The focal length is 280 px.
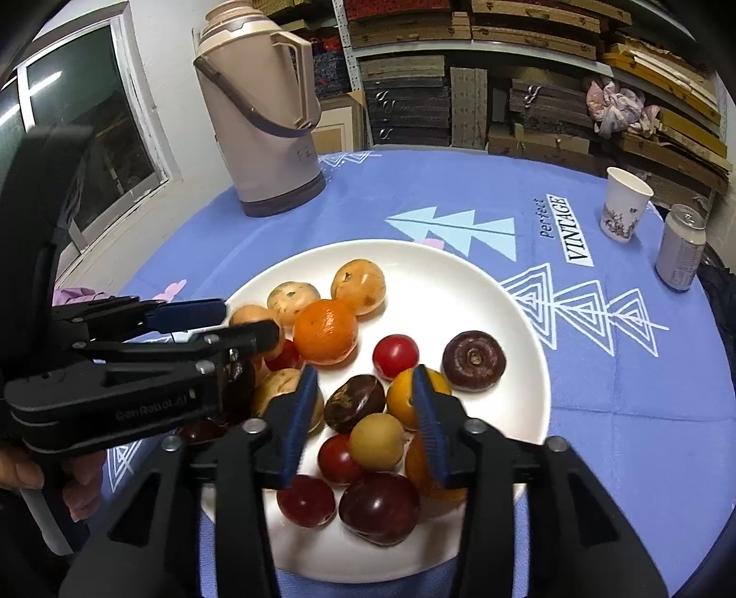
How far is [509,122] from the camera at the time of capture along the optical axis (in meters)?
1.014

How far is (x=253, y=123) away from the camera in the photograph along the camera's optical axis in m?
0.304

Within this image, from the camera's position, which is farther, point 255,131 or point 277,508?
point 255,131

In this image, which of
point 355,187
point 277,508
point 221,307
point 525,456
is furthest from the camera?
point 355,187

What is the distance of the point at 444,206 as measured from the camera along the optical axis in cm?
34.9

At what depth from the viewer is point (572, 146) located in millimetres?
805

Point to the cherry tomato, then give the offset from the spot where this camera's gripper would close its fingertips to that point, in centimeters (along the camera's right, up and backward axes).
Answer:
(396,355), offset (1.9, 0.4, -4.2)

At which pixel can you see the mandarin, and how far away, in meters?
[325, 338], 0.181 meters

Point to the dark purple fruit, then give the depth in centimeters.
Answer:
(474, 360), 16.4 centimeters

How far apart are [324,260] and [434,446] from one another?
207 millimetres

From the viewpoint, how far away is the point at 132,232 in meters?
0.937

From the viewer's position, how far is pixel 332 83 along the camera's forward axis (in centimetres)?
107.1

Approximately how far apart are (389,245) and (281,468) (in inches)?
8.30

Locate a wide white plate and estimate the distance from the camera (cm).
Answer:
(483,285), 20.0 cm

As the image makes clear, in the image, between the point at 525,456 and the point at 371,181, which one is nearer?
the point at 525,456

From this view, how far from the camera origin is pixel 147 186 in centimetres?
98.9

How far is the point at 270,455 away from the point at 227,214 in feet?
1.653

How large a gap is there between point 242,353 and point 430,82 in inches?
50.95

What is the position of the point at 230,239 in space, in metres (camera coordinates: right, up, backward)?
(-0.206, 0.098, -0.394)

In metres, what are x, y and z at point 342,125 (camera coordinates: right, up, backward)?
(-0.096, 0.817, -1.114)

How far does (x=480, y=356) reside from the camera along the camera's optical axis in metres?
0.165
